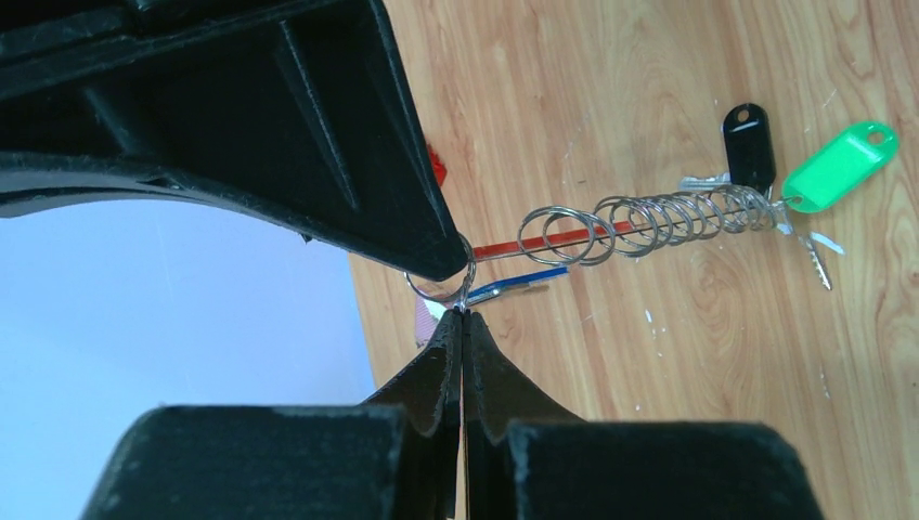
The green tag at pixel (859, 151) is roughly 0.022 m across.
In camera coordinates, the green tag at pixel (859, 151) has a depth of 0.204 m.
